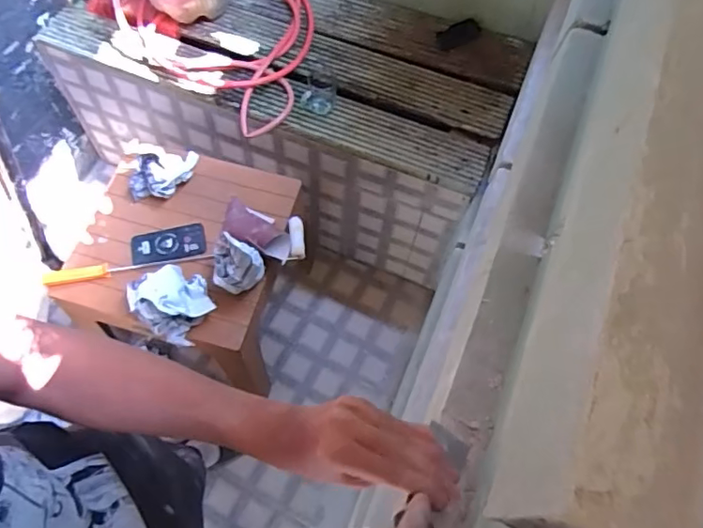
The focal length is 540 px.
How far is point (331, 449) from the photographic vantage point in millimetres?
392

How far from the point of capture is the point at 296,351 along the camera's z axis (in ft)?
5.254

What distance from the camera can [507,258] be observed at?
0.535 metres

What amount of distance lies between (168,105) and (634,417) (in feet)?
4.593

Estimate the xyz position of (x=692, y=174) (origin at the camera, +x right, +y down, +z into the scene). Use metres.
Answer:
(0.140, -0.037, 0.231)

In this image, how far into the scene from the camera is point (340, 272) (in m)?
1.707

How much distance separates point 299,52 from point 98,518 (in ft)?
3.943

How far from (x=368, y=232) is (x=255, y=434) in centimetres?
114.4

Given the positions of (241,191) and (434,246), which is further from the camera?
(434,246)

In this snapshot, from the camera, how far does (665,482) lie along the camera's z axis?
0.176 m

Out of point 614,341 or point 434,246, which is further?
point 434,246

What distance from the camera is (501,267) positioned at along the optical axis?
53.3 centimetres

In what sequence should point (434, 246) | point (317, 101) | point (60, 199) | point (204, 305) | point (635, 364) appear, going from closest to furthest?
point (635, 364) < point (204, 305) < point (317, 101) < point (434, 246) < point (60, 199)

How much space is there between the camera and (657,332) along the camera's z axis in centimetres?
20.0

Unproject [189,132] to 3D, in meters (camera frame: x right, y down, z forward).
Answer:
(-0.443, -0.356, 1.440)

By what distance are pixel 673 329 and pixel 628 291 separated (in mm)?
19

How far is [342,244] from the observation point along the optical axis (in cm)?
166.0

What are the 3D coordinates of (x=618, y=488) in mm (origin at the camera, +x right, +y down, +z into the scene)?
(83, 70, 174)

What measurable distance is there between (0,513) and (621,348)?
357mm

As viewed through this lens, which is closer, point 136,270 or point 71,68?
point 136,270

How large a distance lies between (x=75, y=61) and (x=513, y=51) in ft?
3.642

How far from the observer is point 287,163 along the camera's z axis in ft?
4.660

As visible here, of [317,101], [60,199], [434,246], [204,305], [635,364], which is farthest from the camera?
[60,199]
